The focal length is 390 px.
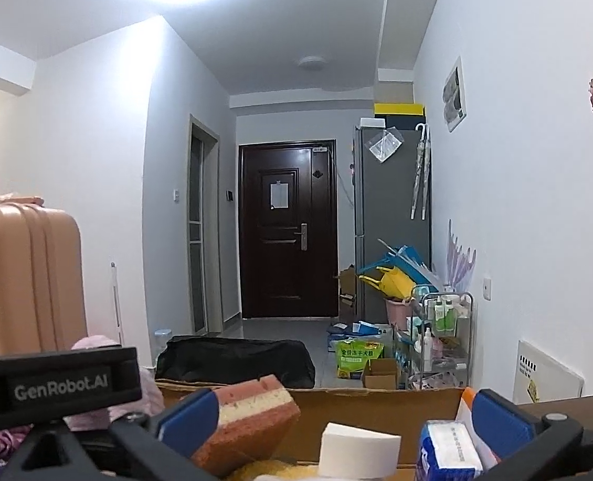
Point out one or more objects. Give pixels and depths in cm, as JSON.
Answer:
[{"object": "white sponge wedge", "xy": [358, 450], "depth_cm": 15.7}, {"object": "layered sponge", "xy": [249, 422], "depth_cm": 18.6}]

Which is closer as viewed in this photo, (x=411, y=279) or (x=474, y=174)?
(x=474, y=174)

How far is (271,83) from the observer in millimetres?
4138

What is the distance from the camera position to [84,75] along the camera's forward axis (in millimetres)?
2629

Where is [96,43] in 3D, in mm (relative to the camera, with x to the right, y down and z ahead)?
(-1677, -1673, 2629)

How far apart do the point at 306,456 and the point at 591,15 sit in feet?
3.515

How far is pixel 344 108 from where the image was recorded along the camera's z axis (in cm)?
444.4

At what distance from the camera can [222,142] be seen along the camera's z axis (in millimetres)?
4192

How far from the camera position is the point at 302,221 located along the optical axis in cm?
455.1

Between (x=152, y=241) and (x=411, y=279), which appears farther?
(x=152, y=241)

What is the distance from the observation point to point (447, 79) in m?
2.033

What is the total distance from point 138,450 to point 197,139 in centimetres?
390.3

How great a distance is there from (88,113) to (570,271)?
310.7 centimetres

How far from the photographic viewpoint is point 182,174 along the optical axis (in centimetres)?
322.0

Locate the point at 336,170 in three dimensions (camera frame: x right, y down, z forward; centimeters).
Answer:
(45.1, -82.0, 449.5)

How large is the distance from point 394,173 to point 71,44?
9.704 feet

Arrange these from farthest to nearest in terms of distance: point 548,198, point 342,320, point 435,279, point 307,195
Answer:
point 307,195 → point 342,320 → point 435,279 → point 548,198

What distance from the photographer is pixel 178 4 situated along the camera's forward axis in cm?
245.4
